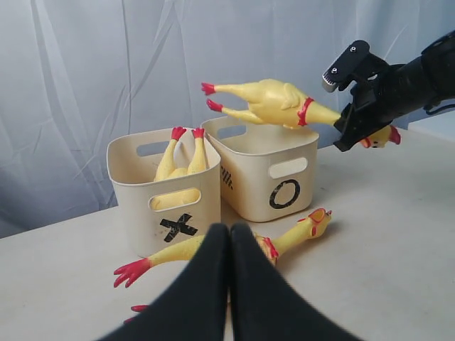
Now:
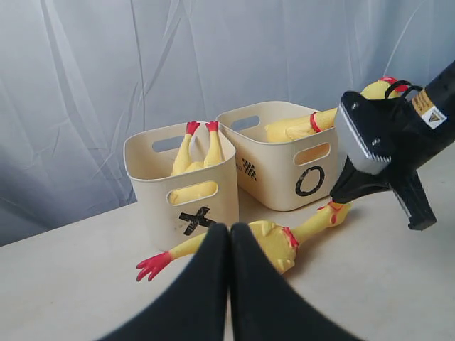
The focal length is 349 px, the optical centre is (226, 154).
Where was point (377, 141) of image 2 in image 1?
moved
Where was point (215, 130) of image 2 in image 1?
[201, 137]
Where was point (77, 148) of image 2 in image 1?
[58, 149]
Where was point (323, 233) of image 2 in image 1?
[303, 245]
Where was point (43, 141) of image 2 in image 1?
[23, 140]
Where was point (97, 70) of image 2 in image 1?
[84, 71]
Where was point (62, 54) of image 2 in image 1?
[49, 52]
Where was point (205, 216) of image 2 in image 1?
[186, 223]
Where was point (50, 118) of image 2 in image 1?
[33, 116]
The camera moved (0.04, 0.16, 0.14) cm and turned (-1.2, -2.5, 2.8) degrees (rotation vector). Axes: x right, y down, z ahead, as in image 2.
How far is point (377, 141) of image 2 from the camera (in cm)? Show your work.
Same point in image 1: it moved, so can't triangulate
Estimated depth ≈ 32.0 cm
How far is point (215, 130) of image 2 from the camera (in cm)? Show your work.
Same point in image 1: (201, 137)
Lens distortion: small
With the camera's turn undone = (201, 137) rotated by (1.2, 2.5, -2.8) degrees = (215, 131)
Disparity in y = 131 - 130 = 1 px, too small to triangulate
Estimated depth ≈ 67.3 cm
